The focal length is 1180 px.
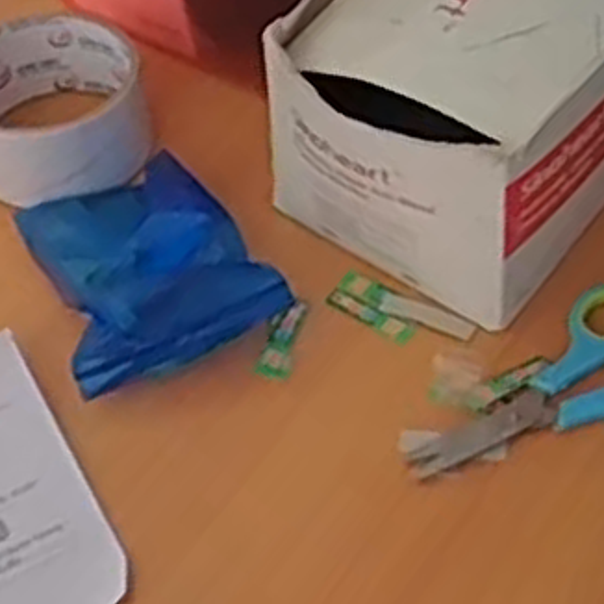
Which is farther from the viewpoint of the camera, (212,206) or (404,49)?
(212,206)

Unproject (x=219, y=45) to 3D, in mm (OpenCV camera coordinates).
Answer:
(-39, -120, 549)

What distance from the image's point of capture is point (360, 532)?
415 mm

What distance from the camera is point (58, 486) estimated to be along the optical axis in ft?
1.408

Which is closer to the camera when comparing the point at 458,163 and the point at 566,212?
the point at 458,163

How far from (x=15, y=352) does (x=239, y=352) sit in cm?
8.3

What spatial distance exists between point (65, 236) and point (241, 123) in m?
0.105

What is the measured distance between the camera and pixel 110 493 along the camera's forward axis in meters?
0.430

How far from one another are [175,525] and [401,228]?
0.436 feet

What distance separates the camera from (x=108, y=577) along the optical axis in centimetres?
41.0

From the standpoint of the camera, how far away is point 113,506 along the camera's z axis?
42.7 cm

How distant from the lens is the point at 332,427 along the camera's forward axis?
0.440 meters

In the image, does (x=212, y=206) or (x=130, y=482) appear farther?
(x=212, y=206)

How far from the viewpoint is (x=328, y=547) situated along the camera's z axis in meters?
0.414

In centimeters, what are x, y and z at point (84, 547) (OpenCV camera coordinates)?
(-7.3, 8.3, 41.6)

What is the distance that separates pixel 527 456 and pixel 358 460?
6.1cm

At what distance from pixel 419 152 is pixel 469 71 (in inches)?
1.45

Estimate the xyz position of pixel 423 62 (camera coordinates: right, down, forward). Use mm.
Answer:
(43, -86, 414)

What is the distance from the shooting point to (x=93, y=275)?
466 mm

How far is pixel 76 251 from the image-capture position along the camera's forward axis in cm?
47.0

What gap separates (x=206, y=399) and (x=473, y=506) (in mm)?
109
